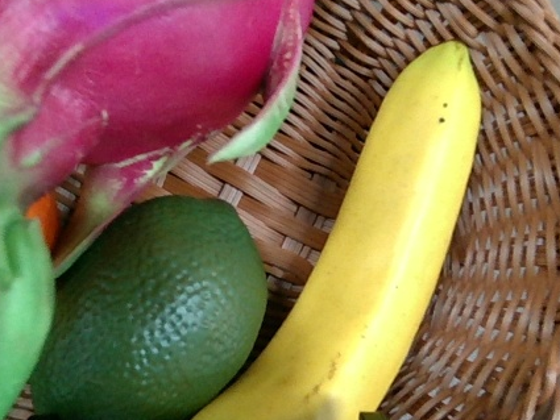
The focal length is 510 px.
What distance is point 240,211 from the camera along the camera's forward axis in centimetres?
20.7

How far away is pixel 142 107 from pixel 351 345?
9.6cm

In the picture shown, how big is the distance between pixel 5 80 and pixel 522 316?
175mm

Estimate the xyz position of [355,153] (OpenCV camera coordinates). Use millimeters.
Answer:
(32, -24, 224)

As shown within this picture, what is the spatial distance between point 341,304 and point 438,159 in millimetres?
62

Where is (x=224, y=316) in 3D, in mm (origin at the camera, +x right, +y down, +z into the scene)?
(-16, 30, 142)

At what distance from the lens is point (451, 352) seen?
19.5 centimetres

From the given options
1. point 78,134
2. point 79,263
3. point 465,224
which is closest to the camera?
point 78,134

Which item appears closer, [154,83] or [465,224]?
[154,83]

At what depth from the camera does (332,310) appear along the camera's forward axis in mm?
169

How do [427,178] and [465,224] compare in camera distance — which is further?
[465,224]

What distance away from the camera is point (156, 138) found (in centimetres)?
13.6

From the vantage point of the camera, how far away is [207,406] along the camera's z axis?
145mm

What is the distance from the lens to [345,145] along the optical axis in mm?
224

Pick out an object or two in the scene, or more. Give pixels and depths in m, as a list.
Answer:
- pink dragon fruit [108,38]: 0.115 m
- dark green avocado [153,315]: 0.132 m

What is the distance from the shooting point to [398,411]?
18.9cm

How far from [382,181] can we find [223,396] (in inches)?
3.62

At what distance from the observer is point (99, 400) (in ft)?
0.417
